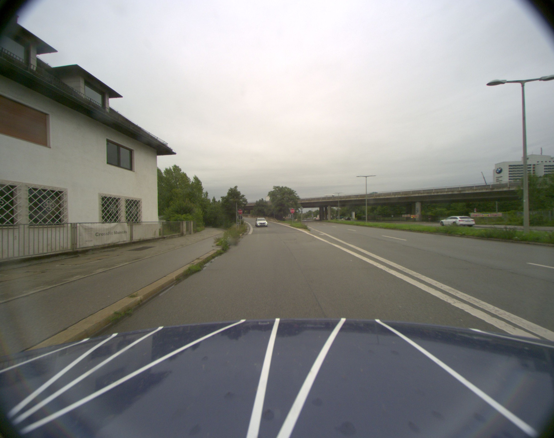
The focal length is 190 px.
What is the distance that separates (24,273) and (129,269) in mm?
2542

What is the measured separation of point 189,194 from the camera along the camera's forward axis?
1998 inches

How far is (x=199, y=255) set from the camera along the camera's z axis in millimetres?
8556

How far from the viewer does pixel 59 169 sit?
8396mm

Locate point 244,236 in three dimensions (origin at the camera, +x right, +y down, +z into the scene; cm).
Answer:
(-327, 146, 1894)

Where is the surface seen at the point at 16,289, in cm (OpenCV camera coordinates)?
(-576, 150, 428)

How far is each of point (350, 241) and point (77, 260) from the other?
42.7ft

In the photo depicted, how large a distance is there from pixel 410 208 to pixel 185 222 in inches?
2907

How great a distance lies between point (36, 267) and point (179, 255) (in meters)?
3.89

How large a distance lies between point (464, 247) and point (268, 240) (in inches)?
434

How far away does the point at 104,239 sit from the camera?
8280 mm

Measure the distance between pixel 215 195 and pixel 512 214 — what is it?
7067 cm

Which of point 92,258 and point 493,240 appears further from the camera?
point 493,240

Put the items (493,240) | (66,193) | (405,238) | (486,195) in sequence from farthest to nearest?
(486,195)
(405,238)
(493,240)
(66,193)

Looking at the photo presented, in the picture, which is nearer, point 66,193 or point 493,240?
point 66,193

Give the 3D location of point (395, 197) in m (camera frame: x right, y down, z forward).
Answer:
(34.03, -6.85, 56.35)

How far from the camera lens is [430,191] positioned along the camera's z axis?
47708 mm

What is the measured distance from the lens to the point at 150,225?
1343 centimetres

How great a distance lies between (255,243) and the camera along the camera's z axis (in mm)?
13044

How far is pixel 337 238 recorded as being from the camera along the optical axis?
14101 millimetres

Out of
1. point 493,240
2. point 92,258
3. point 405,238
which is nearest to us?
point 92,258

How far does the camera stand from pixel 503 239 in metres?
9.86
